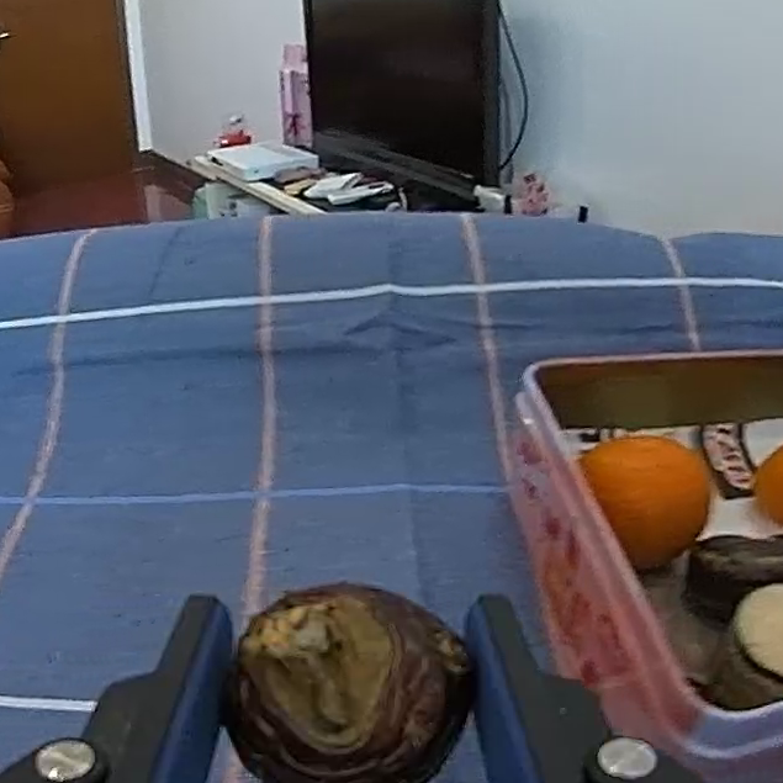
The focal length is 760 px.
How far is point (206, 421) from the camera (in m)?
0.293
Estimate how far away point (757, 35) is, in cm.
98.2
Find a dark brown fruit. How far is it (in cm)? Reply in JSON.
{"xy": [350, 719], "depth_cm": 9.9}
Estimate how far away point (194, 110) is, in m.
3.285
